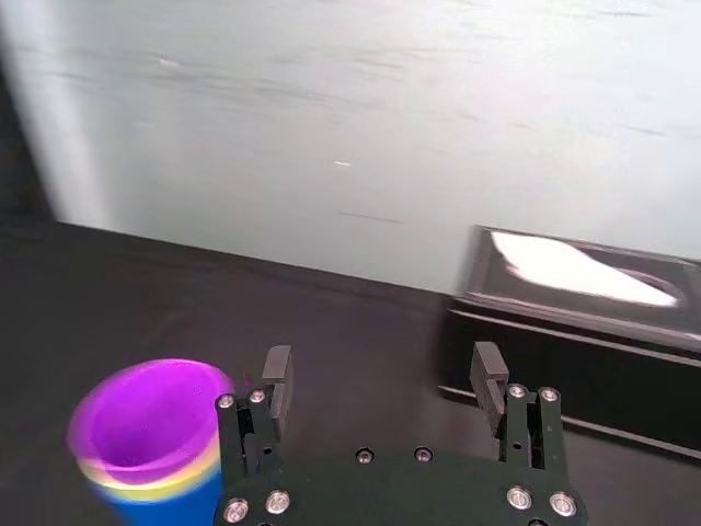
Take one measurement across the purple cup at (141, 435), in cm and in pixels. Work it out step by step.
Real size ≈ 6.2 cm
Endpoints: (126, 483), (166, 359)
Size in pixels = √((166 − 126)² + (483 − 359)²) = 130 px
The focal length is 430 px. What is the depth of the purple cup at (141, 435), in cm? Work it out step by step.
Depth = focal length × real size ÷ size in pixels = 430 × 6.2 ÷ 130 = 20.5 cm
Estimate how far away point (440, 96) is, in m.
0.609
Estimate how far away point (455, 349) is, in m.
0.312
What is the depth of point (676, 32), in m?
0.494
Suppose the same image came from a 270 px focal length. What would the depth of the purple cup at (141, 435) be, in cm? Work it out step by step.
Depth = focal length × real size ÷ size in pixels = 270 × 6.2 ÷ 130 = 12.9 cm
